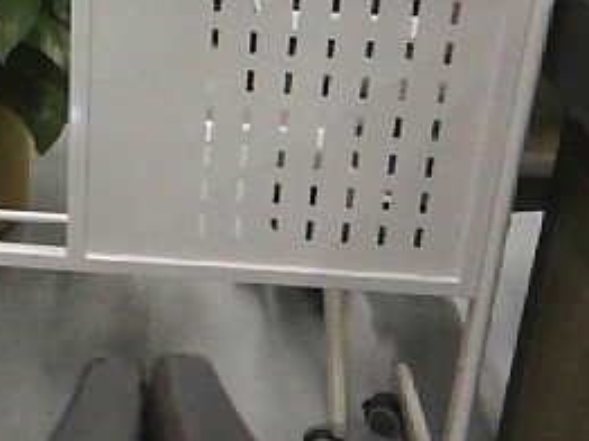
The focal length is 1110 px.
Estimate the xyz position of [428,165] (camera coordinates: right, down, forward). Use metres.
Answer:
(0.140, -0.059, 1.219)

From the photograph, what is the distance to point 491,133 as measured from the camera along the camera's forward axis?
1195 mm

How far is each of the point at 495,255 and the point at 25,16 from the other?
795mm

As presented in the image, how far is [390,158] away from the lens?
3.973ft

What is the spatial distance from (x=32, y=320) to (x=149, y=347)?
21.0cm

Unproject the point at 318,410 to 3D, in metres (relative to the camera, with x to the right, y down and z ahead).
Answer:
(0.032, 0.287, 1.723)

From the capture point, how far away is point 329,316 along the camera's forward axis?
5.492 feet

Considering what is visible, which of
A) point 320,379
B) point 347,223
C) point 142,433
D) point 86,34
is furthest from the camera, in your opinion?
point 320,379

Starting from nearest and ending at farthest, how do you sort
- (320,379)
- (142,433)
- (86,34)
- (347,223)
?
(142,433) → (86,34) → (347,223) → (320,379)

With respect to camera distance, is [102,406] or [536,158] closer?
[102,406]

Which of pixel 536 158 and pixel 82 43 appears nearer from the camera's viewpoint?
pixel 82 43

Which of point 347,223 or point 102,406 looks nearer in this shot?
point 102,406

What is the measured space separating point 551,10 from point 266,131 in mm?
307

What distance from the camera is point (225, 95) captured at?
116.5 cm

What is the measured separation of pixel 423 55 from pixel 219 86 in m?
0.21

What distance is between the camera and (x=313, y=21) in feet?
3.71

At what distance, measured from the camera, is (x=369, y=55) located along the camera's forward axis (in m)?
1.16

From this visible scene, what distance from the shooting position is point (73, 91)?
1.15 m

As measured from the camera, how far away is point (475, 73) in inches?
46.12

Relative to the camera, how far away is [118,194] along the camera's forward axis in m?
1.22

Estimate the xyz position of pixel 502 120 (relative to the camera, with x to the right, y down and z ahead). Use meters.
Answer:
(0.210, -0.103, 1.180)

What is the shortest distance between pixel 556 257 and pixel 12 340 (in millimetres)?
936

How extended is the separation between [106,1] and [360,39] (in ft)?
0.86
